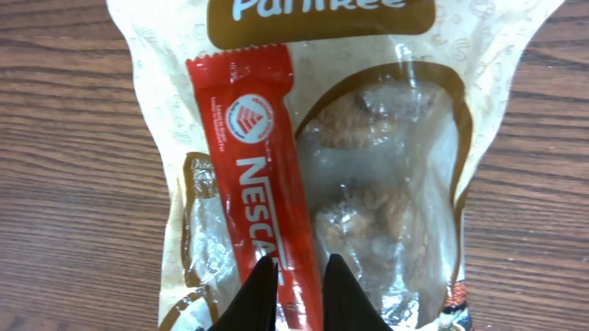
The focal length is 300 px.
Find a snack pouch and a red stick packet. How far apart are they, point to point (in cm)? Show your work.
Snack pouch: pixel (322, 102), depth ≈ 9.8 cm
Red stick packet: pixel (242, 78), depth ≈ 9.2 cm
Offset across the image ≈ 2.6 cm
Depth offset = 9.8 - 9.2 = 0.6 cm
Straight-line distance = sqrt(offset across the image^2 + depth offset^2) = sqrt(2.6^2 + 0.6^2) = 2.7 cm
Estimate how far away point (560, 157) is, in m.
0.116
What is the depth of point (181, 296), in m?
0.140
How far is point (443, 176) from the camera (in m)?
0.108
